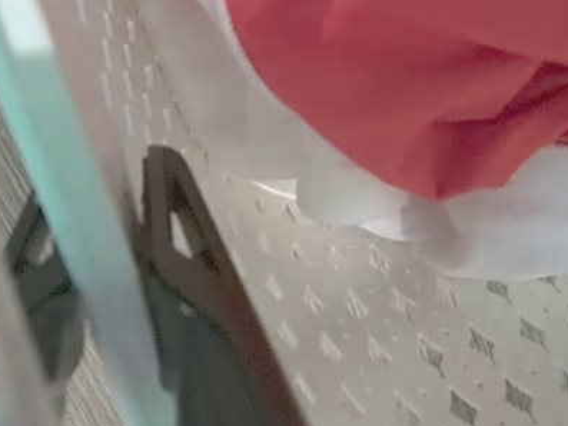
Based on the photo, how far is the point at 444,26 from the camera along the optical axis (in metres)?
0.150

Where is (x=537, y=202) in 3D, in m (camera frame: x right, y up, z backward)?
(0.062, 0.004, -0.194)

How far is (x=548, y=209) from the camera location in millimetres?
195

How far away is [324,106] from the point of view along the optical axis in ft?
0.500

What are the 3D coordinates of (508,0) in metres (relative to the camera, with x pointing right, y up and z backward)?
(0.045, 0.043, -0.149)

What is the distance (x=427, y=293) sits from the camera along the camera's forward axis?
0.216 meters

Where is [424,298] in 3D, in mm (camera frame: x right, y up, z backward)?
(38, -23, -216)

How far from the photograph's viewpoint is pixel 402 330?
21.2cm

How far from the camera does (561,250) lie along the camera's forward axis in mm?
202

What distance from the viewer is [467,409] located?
0.200 metres

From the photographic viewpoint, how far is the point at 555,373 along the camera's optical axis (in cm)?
20.5

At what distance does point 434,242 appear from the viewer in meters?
0.204
